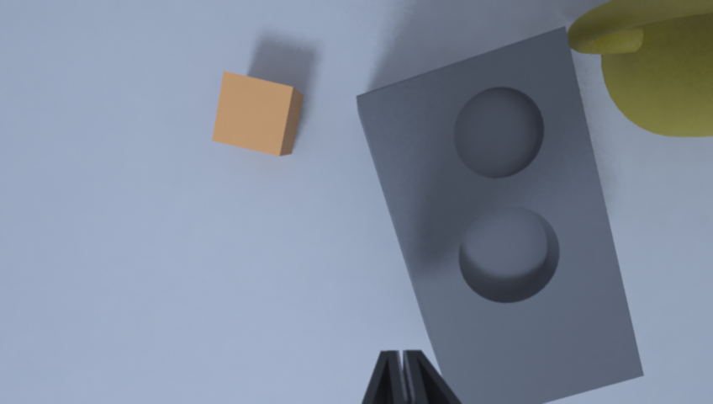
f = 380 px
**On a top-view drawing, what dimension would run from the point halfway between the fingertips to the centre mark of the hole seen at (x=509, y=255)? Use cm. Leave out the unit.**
4.4

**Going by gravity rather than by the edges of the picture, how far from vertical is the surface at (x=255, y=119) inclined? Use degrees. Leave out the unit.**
90

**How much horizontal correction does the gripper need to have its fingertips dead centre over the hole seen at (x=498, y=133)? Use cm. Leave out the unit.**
6.8

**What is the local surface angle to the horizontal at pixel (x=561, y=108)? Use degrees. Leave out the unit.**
0

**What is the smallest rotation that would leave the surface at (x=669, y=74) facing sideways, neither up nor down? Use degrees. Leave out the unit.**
0

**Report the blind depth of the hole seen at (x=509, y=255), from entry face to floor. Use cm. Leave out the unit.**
0.8

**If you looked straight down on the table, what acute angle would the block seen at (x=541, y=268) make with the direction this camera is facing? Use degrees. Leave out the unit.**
22

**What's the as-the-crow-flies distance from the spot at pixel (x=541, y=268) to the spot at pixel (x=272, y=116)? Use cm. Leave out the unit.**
11.7

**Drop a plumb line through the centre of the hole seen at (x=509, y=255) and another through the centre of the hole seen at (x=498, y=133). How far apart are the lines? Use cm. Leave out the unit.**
3.9

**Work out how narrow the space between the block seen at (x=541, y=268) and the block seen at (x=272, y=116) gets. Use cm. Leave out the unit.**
2.7

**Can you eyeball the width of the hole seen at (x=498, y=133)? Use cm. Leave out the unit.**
2.8

